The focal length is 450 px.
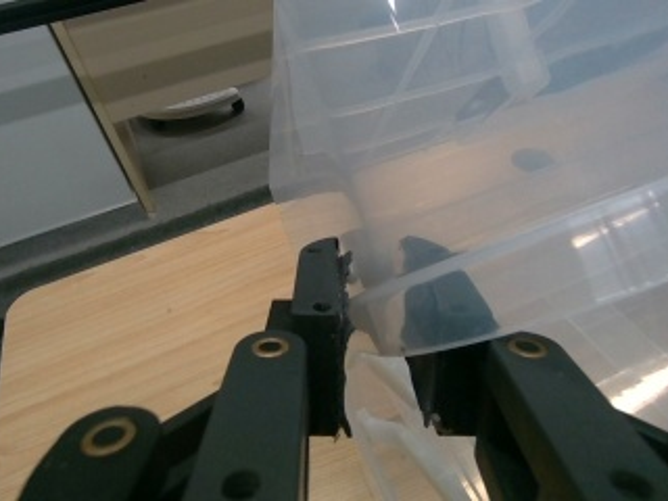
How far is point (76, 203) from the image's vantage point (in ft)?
4.42

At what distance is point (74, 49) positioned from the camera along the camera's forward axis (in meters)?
1.12

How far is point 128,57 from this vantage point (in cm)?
119.5

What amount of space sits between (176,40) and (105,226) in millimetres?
609

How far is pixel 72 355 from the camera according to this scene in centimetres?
36.8

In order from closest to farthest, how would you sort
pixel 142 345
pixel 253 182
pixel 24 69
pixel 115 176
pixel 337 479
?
pixel 337 479 < pixel 142 345 < pixel 24 69 < pixel 115 176 < pixel 253 182

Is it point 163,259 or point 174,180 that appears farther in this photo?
point 174,180

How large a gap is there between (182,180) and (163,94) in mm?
370

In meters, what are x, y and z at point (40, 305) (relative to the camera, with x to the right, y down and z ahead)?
(-0.272, 0.051, 0.411)

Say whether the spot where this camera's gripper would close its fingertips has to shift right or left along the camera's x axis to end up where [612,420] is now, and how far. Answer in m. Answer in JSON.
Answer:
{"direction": "right", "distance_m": 0.027}

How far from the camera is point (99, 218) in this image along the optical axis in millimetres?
1399

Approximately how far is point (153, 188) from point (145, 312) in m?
1.31

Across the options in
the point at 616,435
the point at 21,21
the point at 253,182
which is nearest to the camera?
the point at 616,435

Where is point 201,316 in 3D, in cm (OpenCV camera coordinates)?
(-11.4, 5.6, 38.6)

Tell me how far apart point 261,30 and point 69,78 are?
533 mm

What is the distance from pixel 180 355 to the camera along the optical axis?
36.0 centimetres

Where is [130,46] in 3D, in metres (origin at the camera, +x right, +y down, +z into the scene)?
(-0.540, -0.540, 1.182)

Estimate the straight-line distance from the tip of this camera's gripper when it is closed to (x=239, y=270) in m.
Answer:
0.32

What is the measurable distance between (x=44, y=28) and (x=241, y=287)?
1056 mm

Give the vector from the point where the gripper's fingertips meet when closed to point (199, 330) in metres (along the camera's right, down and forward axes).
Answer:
(-0.119, 0.060, 0.261)

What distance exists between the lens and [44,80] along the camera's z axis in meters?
1.12

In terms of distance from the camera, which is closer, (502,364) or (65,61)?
(502,364)

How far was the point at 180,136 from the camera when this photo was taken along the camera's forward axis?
1823 millimetres

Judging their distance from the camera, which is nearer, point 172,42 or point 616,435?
point 616,435

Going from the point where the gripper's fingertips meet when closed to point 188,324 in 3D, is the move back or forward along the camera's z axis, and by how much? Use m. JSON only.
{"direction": "forward", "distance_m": 0.267}

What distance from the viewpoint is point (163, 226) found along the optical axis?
1432mm

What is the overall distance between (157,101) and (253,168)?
0.41 meters
